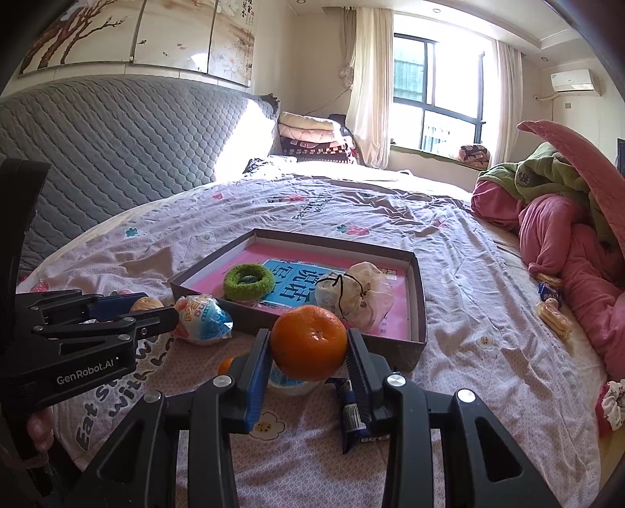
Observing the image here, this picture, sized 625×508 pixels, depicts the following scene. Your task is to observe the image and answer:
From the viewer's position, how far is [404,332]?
0.805 feet

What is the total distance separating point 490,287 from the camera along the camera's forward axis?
1.134 ft

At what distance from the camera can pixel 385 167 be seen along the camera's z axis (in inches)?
94.93

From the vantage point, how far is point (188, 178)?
905mm

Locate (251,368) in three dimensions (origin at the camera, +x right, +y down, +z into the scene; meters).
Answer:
(-0.022, 0.035, 0.082)

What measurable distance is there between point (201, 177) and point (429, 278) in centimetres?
105.4

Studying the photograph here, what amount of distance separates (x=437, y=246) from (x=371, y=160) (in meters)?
2.239

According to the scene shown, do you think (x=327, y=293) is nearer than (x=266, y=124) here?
Yes

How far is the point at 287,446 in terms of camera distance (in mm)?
145

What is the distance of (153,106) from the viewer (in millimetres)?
617

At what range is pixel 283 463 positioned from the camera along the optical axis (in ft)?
0.433

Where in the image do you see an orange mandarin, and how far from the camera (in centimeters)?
(309, 341), 10.1 centimeters

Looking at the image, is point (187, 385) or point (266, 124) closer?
point (187, 385)

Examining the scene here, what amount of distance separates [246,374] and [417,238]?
1.723 feet

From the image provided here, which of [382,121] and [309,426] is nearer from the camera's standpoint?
[309,426]

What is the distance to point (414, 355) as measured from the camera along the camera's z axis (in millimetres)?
198

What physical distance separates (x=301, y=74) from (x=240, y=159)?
75.62 inches

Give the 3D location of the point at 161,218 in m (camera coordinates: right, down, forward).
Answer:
(-0.400, -0.147, 0.544)
